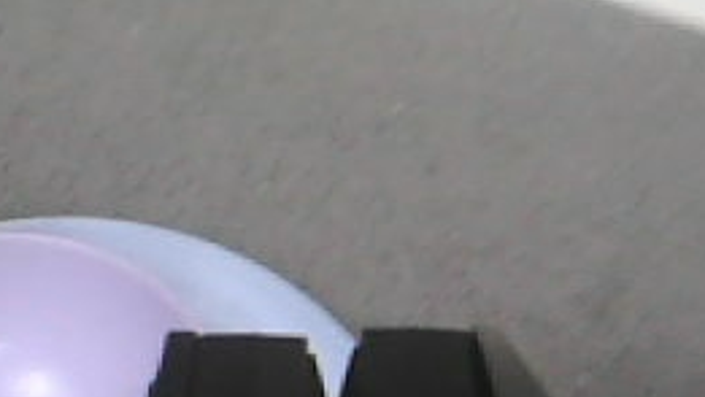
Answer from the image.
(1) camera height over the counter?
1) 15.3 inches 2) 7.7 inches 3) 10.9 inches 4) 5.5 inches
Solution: 1)
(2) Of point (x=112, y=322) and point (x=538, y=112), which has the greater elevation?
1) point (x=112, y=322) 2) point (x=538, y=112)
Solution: 1)
